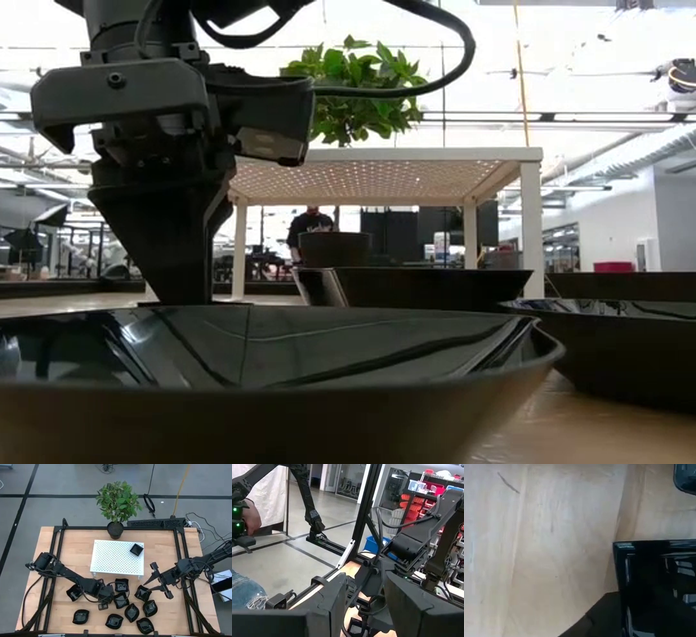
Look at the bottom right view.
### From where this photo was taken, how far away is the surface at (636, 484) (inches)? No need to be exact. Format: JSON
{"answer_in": 4}

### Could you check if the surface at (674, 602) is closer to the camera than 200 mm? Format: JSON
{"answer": true}

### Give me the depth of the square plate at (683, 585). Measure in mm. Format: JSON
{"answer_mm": 94}

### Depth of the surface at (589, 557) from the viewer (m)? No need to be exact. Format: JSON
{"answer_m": 0.10}

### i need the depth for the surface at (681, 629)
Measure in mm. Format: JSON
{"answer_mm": 61}

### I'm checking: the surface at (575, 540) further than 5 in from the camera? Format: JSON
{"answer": false}

